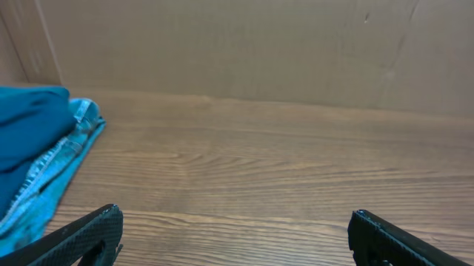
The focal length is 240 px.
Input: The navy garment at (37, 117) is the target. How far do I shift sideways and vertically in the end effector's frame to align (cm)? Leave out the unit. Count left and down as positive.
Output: 26.7, 4.9
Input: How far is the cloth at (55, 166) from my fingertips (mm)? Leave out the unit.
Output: 321
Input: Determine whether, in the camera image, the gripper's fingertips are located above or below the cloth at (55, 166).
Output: below
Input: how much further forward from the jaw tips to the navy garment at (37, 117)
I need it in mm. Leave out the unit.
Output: 223
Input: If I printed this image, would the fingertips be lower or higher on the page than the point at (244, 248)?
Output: higher
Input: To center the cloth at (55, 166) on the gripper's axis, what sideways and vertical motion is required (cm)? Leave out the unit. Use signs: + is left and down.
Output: 23.8, 10.4
